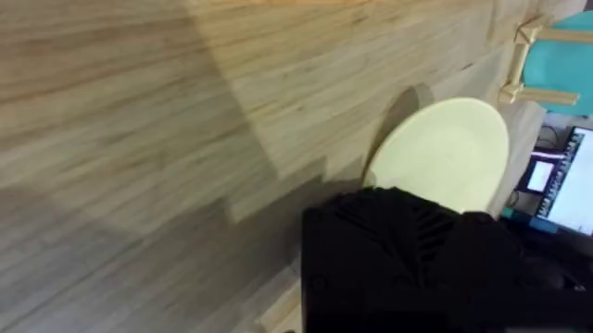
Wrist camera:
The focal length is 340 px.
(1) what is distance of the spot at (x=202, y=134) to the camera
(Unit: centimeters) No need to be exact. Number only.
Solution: 11
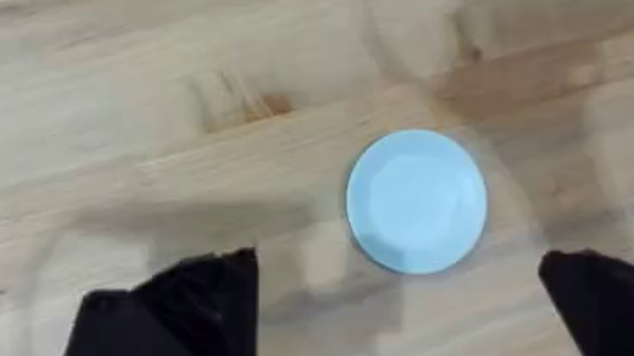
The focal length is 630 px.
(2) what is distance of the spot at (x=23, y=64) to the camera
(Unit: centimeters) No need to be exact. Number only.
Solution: 47
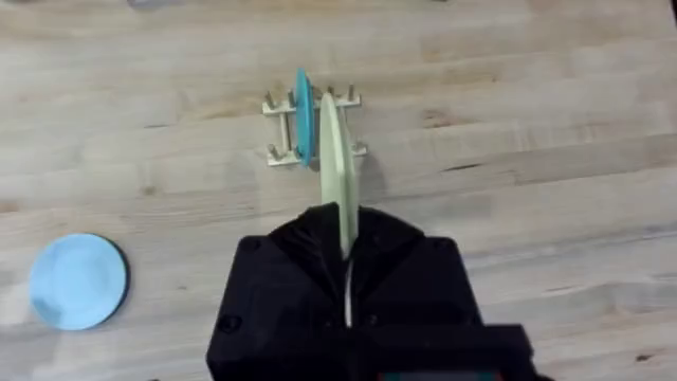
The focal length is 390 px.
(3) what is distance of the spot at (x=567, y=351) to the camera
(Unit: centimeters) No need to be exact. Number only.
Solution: 49
